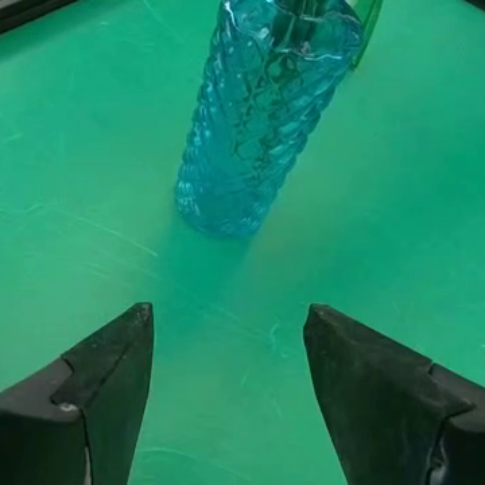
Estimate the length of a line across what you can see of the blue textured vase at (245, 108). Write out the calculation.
Actual size ≈ 4.9 cm
Opposite edges: (199, 97), (315, 126)
Size in the image = √((315 − 199)² + (126 − 97)²) = 120 px
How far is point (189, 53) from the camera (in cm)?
31.3
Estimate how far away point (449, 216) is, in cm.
27.7
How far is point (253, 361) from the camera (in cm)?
20.4
